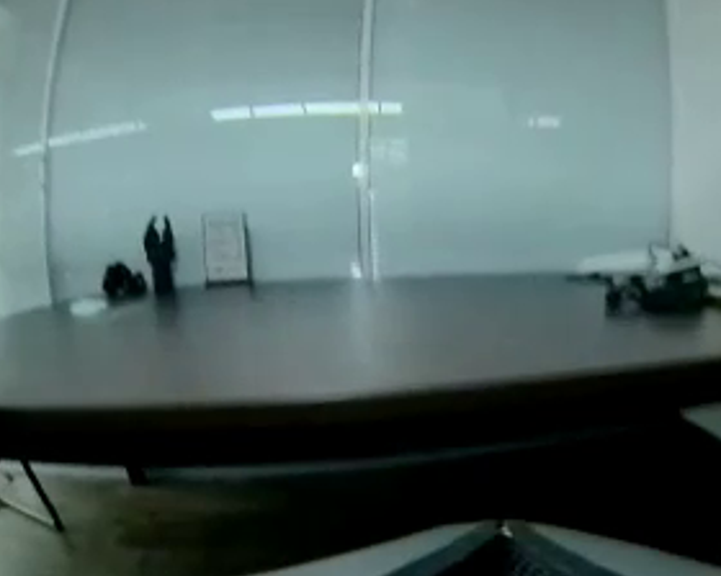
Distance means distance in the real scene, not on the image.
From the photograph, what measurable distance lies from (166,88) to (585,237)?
1718mm

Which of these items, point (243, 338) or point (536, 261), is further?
point (536, 261)

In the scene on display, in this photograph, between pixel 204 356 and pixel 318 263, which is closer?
pixel 204 356

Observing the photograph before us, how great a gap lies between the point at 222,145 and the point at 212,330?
1.073 metres

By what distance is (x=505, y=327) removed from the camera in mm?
453

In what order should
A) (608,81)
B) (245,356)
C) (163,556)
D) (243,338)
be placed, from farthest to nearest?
1. (608,81)
2. (163,556)
3. (243,338)
4. (245,356)

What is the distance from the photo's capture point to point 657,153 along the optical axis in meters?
1.294

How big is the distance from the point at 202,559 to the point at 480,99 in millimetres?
1829

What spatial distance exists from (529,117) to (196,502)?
6.366ft

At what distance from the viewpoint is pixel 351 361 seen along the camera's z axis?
1.205 feet

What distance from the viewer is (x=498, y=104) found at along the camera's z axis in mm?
1348

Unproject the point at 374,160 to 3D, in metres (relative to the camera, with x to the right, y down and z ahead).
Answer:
(0.038, -0.457, 1.412)

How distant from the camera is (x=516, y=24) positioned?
130.7 cm

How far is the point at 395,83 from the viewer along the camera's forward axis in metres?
1.377

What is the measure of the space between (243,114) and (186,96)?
9.50 inches

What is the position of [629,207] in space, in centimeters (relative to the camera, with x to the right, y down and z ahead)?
(107.4, -37.1, 133.3)

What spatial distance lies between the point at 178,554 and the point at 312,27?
1845mm

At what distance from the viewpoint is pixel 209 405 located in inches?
11.42

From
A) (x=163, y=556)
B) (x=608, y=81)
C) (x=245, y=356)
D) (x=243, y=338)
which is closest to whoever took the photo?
(x=245, y=356)

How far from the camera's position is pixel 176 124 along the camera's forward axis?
144.9 cm

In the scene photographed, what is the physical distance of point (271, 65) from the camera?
1.405m

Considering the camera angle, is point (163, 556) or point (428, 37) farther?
point (428, 37)

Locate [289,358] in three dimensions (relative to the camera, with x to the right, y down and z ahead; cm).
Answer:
(-7.2, 6.9, 39.9)
